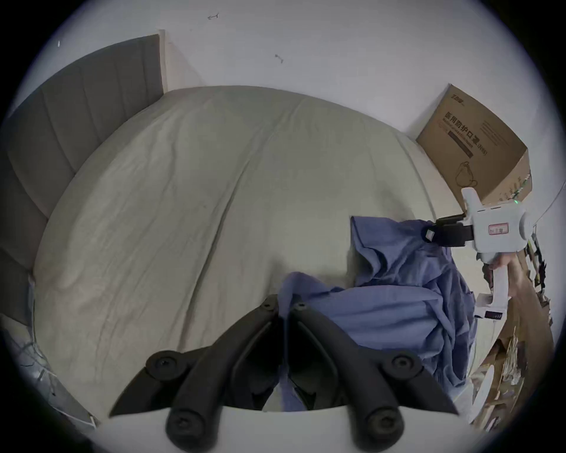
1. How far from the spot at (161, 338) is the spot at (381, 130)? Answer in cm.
94.2 cm
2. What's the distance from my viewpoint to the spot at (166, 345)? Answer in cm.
12.8 cm
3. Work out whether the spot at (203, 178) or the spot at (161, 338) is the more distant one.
the spot at (203, 178)
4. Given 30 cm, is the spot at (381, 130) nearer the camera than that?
no
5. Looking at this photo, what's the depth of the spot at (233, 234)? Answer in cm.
21.7 cm
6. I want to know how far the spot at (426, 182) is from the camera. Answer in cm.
44.1 cm
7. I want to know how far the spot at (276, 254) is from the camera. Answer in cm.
21.5 cm
